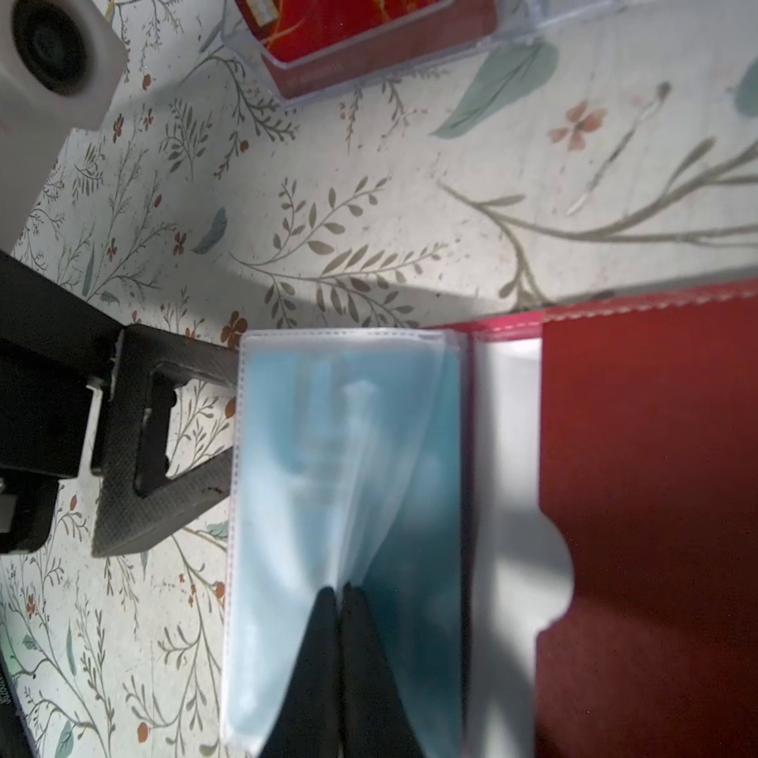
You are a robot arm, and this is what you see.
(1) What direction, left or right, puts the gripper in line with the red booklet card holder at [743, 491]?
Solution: right
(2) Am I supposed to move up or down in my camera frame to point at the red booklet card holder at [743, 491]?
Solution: up
